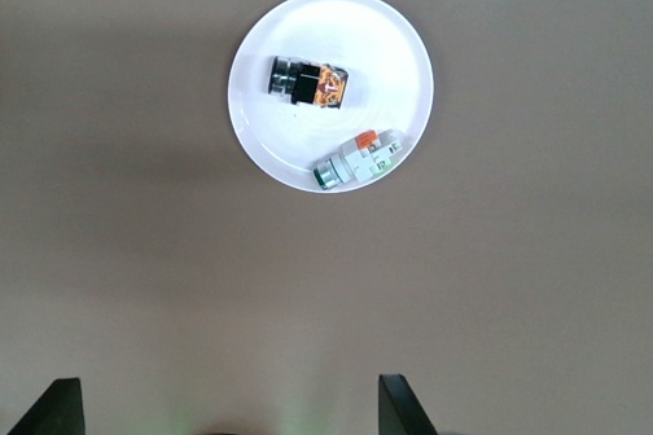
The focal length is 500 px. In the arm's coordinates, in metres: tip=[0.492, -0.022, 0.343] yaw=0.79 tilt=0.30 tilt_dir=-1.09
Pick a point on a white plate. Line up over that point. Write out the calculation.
White plate: at (389, 71)
Where the gripper would land: (281, 123)
Gap right in the picture ≈ 0.099 m
Gap up in the picture ≈ 0.048 m
Picture right, in the arm's axes = (cos(yaw), sin(yaw)) = (cos(0.79), sin(0.79)) = (0.704, 0.710)
Picture up, in the arm's axes = (-sin(yaw), cos(yaw)) = (-0.710, 0.704)
Move = gap right * picture right + gap up * picture up = 0.099 * (0.704, 0.710) + 0.048 * (-0.710, 0.704) = (0.036, 0.104) m
Goal = tip + move = (0.492, -0.022) + (0.036, 0.104) = (0.528, 0.082) m
Distance to move = sqrt(0.036^2 + 0.104^2) = 0.110 m
Already lined up (within 0.02 m)? 0.110 >= 0.02, so no
